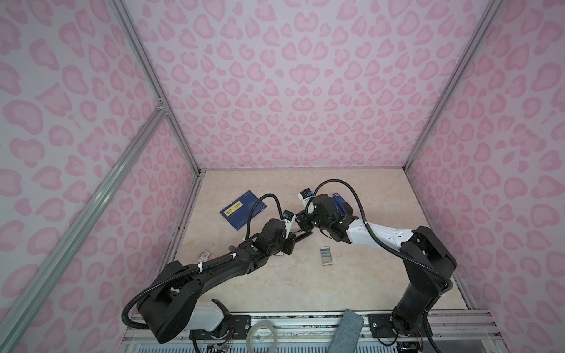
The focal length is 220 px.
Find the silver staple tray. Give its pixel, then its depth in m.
(325, 253), 0.915 m
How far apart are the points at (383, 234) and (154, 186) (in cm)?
88.0
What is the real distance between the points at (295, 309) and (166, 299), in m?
0.482
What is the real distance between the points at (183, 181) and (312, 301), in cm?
84.8
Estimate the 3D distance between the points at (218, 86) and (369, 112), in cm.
67.1
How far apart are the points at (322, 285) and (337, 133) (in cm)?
70.3
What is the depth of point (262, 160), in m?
1.218
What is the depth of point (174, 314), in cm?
41.1
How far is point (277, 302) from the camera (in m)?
0.801
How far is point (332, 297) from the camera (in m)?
0.812
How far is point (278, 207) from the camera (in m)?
0.736
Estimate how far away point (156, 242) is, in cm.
91.9
